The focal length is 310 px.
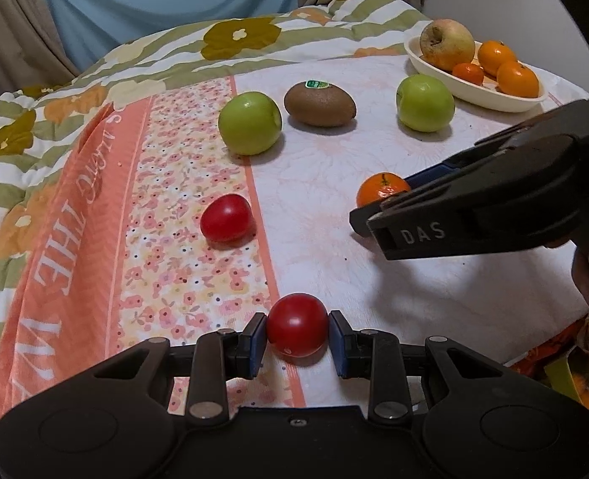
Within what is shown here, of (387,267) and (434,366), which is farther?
(387,267)

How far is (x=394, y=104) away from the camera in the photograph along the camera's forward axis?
294 millimetres

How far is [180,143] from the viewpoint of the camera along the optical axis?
0.934ft

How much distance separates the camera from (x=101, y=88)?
782mm

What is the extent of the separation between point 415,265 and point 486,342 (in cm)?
6.7

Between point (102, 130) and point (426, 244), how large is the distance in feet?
1.192

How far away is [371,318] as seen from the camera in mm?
170

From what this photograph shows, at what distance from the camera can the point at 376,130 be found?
0.882 ft

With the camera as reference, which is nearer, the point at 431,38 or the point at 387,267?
the point at 387,267

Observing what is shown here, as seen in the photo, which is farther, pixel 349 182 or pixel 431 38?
pixel 431 38

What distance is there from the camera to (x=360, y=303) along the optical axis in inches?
6.93

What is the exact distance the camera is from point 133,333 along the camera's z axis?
0.573ft

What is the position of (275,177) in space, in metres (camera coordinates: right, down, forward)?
(-0.015, -0.048, 0.243)

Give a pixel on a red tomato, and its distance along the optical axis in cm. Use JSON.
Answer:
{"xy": [297, 324], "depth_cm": 13.8}

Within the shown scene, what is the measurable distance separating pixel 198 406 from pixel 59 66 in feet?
5.362

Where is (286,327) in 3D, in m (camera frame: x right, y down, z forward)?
(-0.003, 0.040, 0.138)

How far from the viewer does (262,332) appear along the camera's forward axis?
132 millimetres

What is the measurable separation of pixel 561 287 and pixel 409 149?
169 mm
